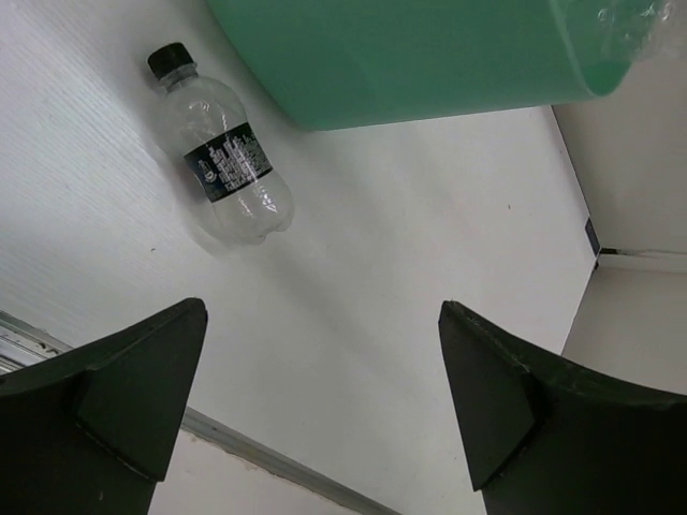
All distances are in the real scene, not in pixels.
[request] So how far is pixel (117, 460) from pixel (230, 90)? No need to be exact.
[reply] 28 cm
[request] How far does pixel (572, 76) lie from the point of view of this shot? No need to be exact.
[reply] 20 cm
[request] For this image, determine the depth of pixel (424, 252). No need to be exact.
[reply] 55 cm
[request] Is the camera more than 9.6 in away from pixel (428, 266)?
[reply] Yes
